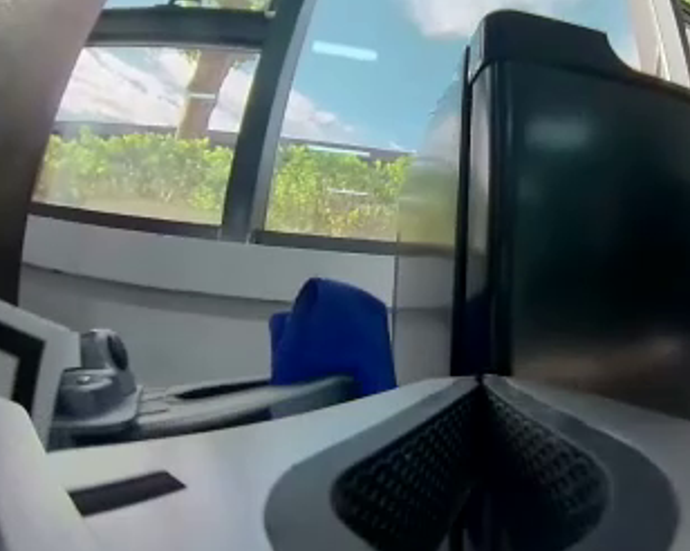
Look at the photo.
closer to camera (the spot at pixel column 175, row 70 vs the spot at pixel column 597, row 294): the spot at pixel column 597, row 294
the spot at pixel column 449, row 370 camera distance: 6.1 inches
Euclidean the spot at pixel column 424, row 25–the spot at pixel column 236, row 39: 24.1 inches
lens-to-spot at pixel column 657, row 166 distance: 4.2 inches
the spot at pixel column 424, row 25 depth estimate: 36.8 inches
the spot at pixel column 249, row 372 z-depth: 26.0 inches
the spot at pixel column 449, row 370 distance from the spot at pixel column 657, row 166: 5.6 inches
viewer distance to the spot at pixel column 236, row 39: 37.2 inches
